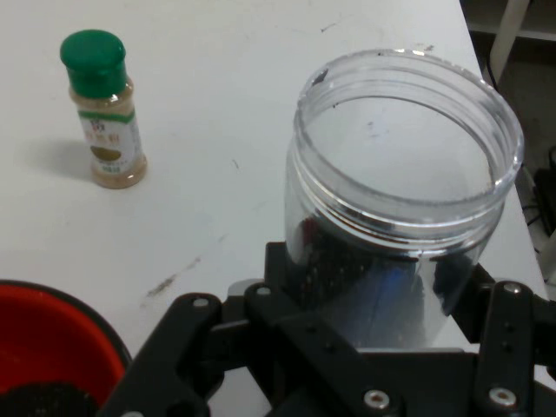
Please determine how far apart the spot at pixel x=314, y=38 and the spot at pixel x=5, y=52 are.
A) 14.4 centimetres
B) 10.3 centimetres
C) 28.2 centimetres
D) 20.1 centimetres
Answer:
C
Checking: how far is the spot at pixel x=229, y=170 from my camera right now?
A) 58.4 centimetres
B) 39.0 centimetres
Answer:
B
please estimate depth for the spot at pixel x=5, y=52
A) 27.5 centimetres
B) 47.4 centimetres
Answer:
B
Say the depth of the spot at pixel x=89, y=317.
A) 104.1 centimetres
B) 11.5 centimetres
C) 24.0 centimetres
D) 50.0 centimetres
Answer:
C
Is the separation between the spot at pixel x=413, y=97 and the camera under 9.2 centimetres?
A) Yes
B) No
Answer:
B
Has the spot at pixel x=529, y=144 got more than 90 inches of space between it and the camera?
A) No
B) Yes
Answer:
A
